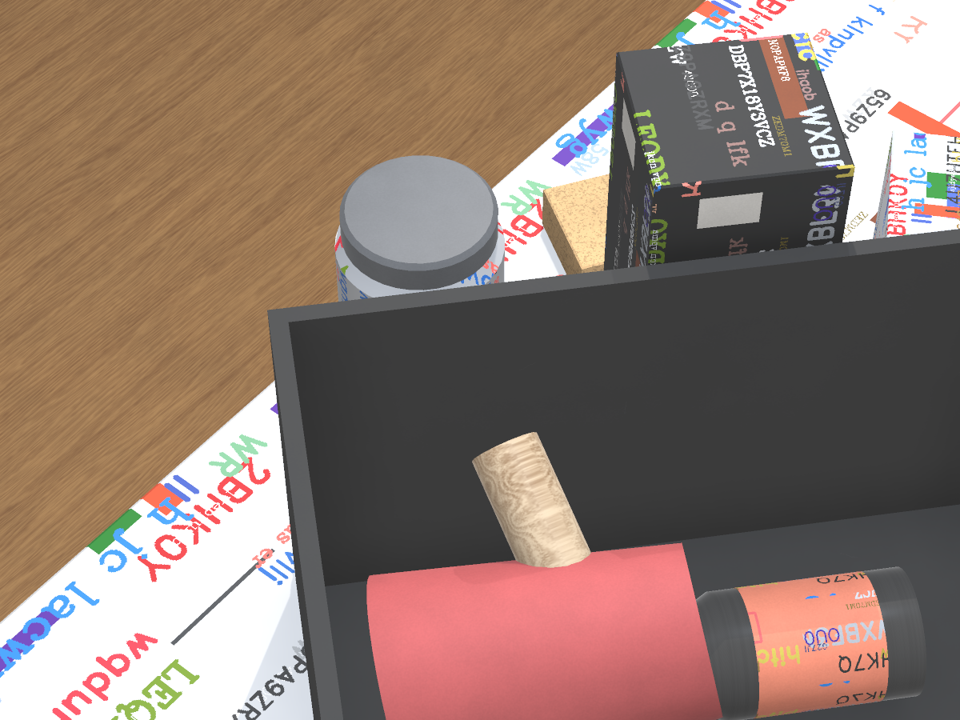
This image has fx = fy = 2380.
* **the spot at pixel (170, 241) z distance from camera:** 234cm
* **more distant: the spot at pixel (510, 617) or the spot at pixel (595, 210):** the spot at pixel (595, 210)
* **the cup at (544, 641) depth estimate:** 80cm
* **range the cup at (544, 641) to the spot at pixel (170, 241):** 159cm
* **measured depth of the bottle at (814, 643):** 90cm
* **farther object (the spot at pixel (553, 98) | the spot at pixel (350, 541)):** the spot at pixel (553, 98)
